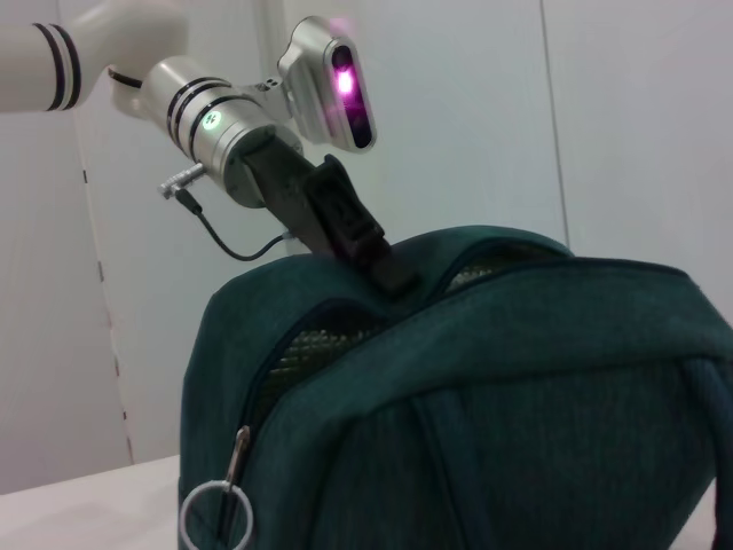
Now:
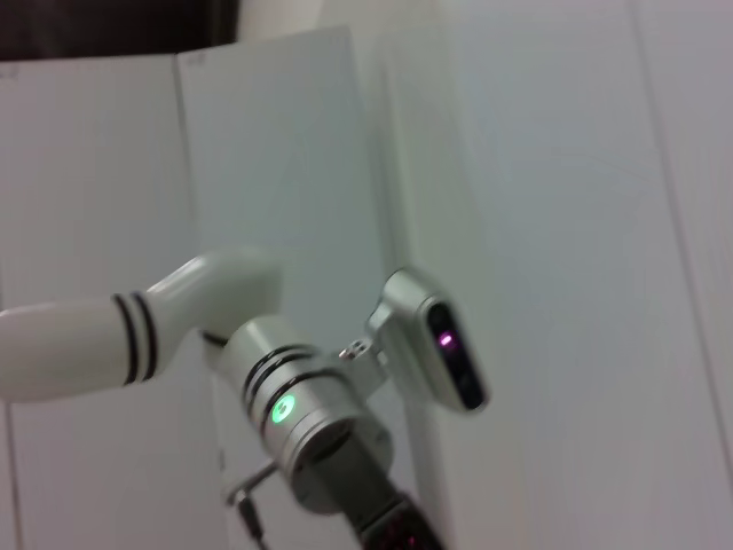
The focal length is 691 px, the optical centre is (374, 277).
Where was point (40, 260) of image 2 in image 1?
out of view
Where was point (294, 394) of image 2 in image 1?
[219, 110]
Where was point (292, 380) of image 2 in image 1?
[212, 103]
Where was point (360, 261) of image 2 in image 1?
[240, 73]
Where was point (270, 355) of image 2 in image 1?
[189, 85]
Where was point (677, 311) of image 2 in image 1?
[532, 96]
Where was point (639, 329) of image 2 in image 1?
[500, 116]
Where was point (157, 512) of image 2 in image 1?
[30, 313]
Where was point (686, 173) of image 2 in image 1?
out of view
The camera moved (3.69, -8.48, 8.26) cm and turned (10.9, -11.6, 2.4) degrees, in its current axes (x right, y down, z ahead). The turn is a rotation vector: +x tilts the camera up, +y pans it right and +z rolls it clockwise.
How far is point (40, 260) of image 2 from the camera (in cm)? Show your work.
In image 1: out of view, so can't triangulate
Estimated depth ≈ 128.8 cm
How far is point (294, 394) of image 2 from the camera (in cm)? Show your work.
In image 1: (219, 110)
Lens distortion: small
Without the rotation = (219, 110) rotated by (-10.9, 11.6, -2.4) degrees = (360, 251)
Shift in y = 251 - 394 = -143 px
Pixels from centre = 251 - 277 = -26 px
Depth = (focal length · move down - pixels from centre · move ahead) / shift = (691 · (-8.48) - (-26) · 8.26) / (-143) = (-5859.68 - (-214.76)) / (-143) = -5644.92 / (-143) = 39.5 cm
